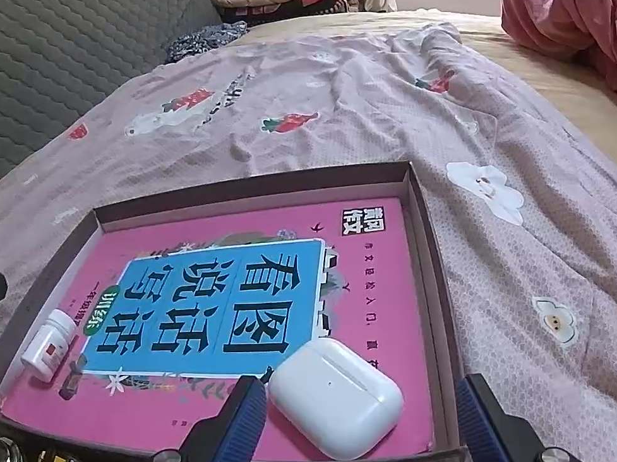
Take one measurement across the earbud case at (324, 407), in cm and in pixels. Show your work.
True size ≈ 4.3 cm
Opposite edges: (303, 436), (362, 358)
Apparent size = sqrt((362 - 303)^2 + (436 - 358)^2) = 98 px
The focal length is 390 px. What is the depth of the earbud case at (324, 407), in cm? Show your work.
Distance = focal length * true size / apparent size = 390 * 4.3 / 98 = 17.1 cm
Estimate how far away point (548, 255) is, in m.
0.257
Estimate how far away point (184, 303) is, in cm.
23.9
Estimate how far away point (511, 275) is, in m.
0.229
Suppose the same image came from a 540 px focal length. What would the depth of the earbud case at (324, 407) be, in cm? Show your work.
Distance = focal length * true size / apparent size = 540 * 4.3 / 98 = 23.7 cm
